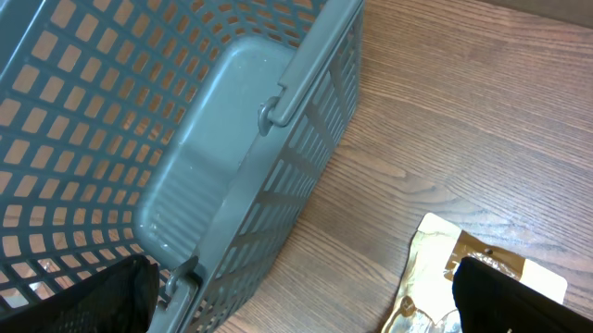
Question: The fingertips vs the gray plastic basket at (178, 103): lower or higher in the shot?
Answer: Lower

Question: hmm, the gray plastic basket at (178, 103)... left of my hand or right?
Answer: Left!

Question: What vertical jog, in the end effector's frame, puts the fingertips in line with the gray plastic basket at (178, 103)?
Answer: Down: 1.4 inches

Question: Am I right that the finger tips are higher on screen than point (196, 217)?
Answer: No

